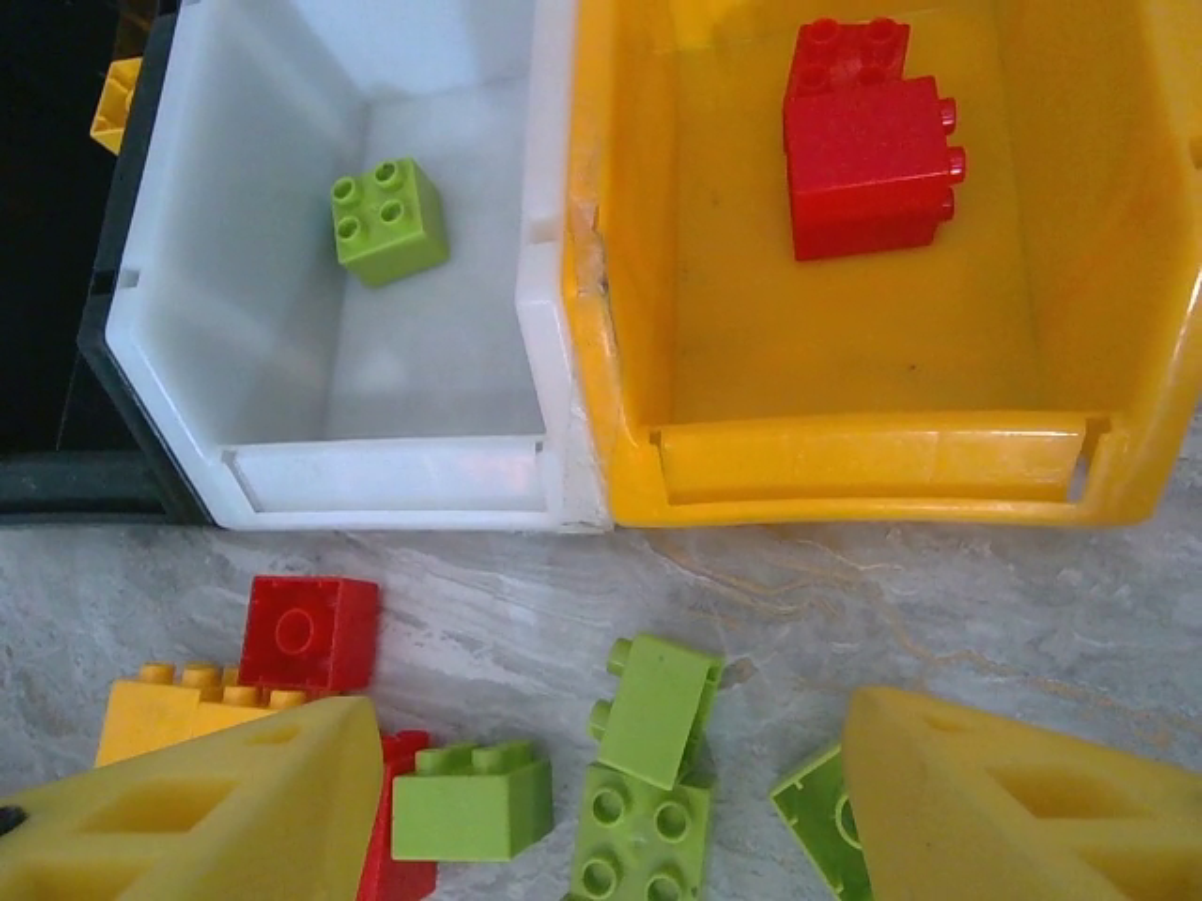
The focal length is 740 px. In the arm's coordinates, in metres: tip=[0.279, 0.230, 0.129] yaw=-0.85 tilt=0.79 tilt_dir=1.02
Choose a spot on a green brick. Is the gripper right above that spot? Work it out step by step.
Green brick: at (648, 733)
Spot straight below the gripper: (734, 703)
Error right in the image ≈ -0.015 m
Error up in the image ≈ -0.005 m
Image right, in the arm's axes = (cos(yaw), sin(yaw)) = (cos(-0.85), sin(-0.85)) = (0.660, -0.751)
Image up, in the arm's axes = (-sin(yaw), cos(yaw)) = (0.751, 0.660)
Move = error right · image right + error up · image up = -0.015 · (0.660, -0.751) + (-0.005) · (0.751, 0.660) = (-0.014, 0.008) m
New position = tip + move = (0.279, 0.230) + (-0.014, 0.008) = (0.265, 0.238) m
Length of the move = √((-0.014)² + 0.008²) = 0.016 m
Lined up (within 0.02 m)? 0.016 < 0.02, so yes
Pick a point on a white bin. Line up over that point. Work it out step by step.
White bin: at (320, 402)
Spot straight below the gripper: (734, 703)
Error right in the image ≈ -0.130 m
Error up in the image ≈ 0.099 m
Image right, in the arm's axes = (cos(yaw), sin(yaw)) = (cos(-0.85), sin(-0.85)) = (0.660, -0.751)
Image up, in the arm's axes = (-sin(yaw), cos(yaw)) = (0.751, 0.660)
Move = error right · image right + error up · image up = -0.130 · (0.660, -0.751) + 0.099 · (0.751, 0.660) = (-0.011, 0.163) m
New position = tip + move = (0.279, 0.230) + (-0.011, 0.163) = (0.268, 0.393) m
Length of the move = √((-0.011)² + 0.163²) = 0.163 m
Lined up to begin with (within 0.02 m)? 0.163 ≥ 0.02, so no
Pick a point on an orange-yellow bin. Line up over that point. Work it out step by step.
Orange-yellow bin: at (1003, 374)
Spot straight below the gripper: (734, 703)
Error right in the image ≈ 0.080 m
Error up in the image ≈ 0.083 m
Image right, in the arm's axes = (cos(yaw), sin(yaw)) = (cos(-0.85), sin(-0.85)) = (0.660, -0.751)
Image up, in the arm's axes = (-sin(yaw), cos(yaw)) = (0.751, 0.660)
Move = error right · image right + error up · image up = 0.080 · (0.660, -0.751) + 0.083 · (0.751, 0.660) = (0.115, -0.005) m
New position = tip + move = (0.279, 0.230) + (0.115, -0.005) = (0.394, 0.225) m
Length of the move = √(0.115² + (-0.005)²) = 0.115 m
Lined up to begin with (within 0.02 m)? 0.115 ≥ 0.02, so no
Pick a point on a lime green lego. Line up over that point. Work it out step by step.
Lime green lego: at (389, 229)
Spot straight below the gripper: (734, 703)
Error right in the image ≈ -0.096 m
Error up in the image ≈ 0.148 m
Image right, in the arm's axes = (cos(yaw), sin(yaw)) = (cos(-0.85), sin(-0.85)) = (0.660, -0.751)
Image up, in the arm's axes = (-sin(yaw), cos(yaw)) = (0.751, 0.660)
Move = error right · image right + error up · image up = -0.096 · (0.660, -0.751) + 0.148 · (0.751, 0.660) = (0.048, 0.170) m
New position = tip + move = (0.279, 0.230) + (0.048, 0.170) = (0.327, 0.400) m
Length of the move = √(0.048² + 0.170²) = 0.177 m
Lined up to begin with (within 0.02 m)? 0.177 ≥ 0.02, so no
